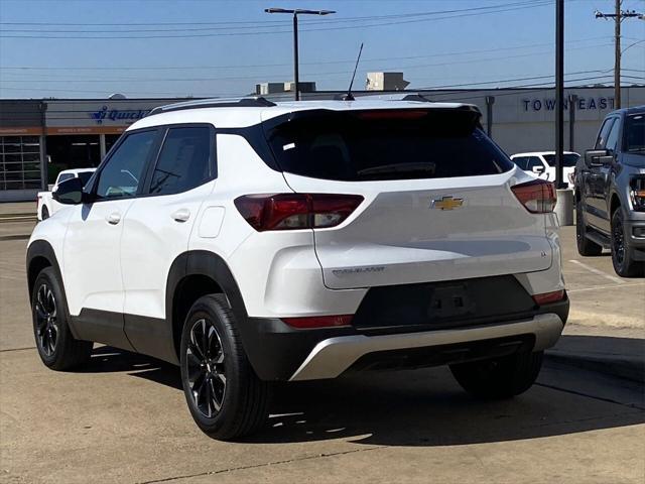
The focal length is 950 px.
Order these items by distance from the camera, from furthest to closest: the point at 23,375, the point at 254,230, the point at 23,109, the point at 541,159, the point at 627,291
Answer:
the point at 23,109 → the point at 541,159 → the point at 627,291 → the point at 23,375 → the point at 254,230

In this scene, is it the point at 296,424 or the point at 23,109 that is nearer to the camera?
the point at 296,424

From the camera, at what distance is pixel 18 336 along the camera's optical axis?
360 inches

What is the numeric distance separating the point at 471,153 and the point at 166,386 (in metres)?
2.88

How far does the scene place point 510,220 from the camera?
526 centimetres

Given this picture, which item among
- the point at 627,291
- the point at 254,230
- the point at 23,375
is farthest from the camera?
the point at 627,291

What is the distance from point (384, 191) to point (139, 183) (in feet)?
6.50

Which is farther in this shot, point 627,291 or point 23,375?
point 627,291

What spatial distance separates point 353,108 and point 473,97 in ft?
177

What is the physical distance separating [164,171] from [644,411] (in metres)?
3.32

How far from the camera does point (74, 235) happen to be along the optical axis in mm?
6844

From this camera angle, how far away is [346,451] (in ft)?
16.9

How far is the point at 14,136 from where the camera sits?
2055 inches

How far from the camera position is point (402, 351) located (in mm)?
4891

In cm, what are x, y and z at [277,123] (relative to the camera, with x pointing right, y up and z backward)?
(-24, 64, -517)

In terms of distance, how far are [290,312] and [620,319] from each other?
4574 millimetres

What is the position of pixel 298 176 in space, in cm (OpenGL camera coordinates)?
(-12, 34, -492)

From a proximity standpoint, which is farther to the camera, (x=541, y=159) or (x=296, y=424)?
(x=541, y=159)

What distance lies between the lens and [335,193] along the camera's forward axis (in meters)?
4.84

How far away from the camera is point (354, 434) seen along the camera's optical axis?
18.0 feet

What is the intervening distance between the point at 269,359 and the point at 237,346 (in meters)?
0.29

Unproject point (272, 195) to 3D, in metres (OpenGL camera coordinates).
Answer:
(-0.25, 0.24, -4.84)

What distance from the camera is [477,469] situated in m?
4.78
